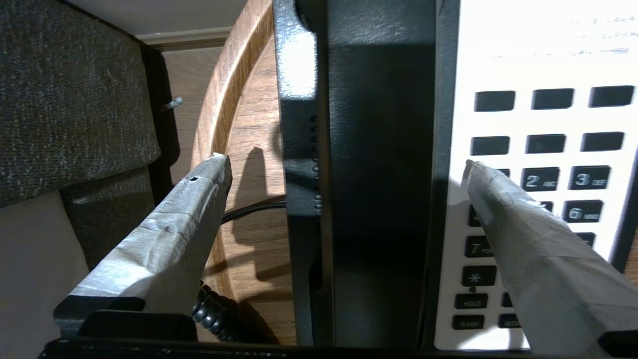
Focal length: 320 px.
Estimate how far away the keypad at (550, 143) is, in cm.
12.6
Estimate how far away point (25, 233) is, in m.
0.386
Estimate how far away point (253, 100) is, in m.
0.176
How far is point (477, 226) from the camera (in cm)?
14.3
